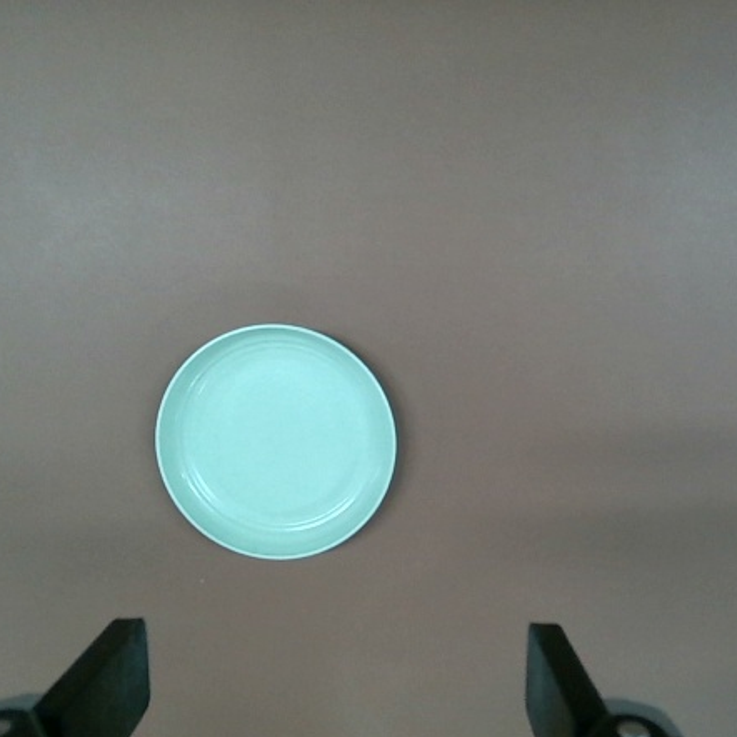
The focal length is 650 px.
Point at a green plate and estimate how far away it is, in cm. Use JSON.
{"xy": [277, 441], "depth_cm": 55.2}
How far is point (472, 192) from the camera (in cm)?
52.0
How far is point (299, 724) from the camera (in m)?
0.60
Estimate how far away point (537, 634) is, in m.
0.14
